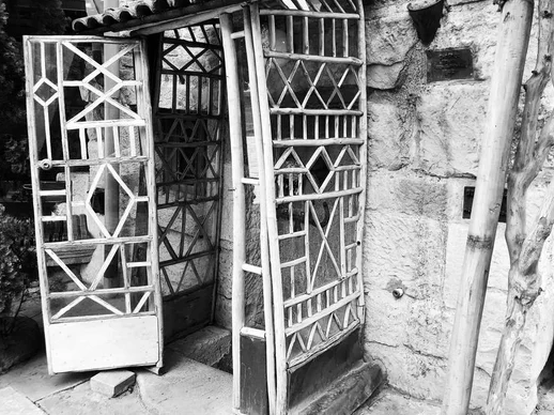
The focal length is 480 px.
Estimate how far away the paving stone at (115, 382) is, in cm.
334.2
